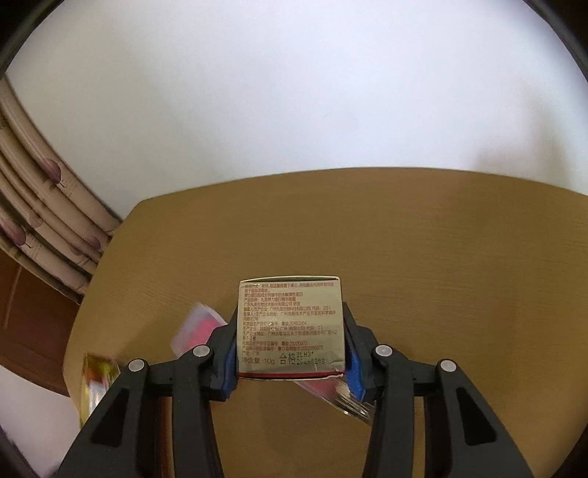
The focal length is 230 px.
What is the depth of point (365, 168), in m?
0.307
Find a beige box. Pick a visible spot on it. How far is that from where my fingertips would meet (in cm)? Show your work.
Where the fingertips would meet: pixel (293, 312), depth ≈ 12.9 cm
Beige box: pixel (290, 317), depth ≈ 8.5 cm
Forward = object depth − fingertip depth = 8.5 − 12.9 = -4.4 cm
Right of the fingertips ≈ -0.2 cm
Down from the fingertips ≈ -1.0 cm
Distance = √(forward² + right² + down²) = √((-4.4)² + (-0.2)² + (-1.0)²) = 4.5 cm
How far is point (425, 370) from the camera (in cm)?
6.4
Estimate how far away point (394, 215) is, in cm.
24.6
